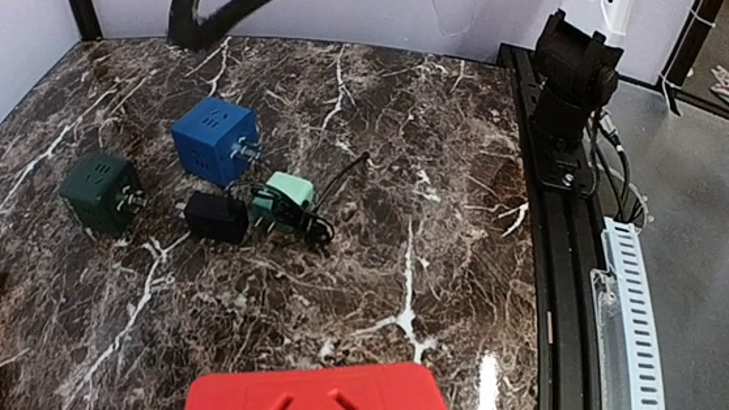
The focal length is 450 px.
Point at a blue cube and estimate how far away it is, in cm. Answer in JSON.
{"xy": [214, 136], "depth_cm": 38.3}
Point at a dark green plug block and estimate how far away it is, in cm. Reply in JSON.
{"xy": [102, 191], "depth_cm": 35.4}
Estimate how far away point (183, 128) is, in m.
0.393
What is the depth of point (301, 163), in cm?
44.4
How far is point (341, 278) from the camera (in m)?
0.370
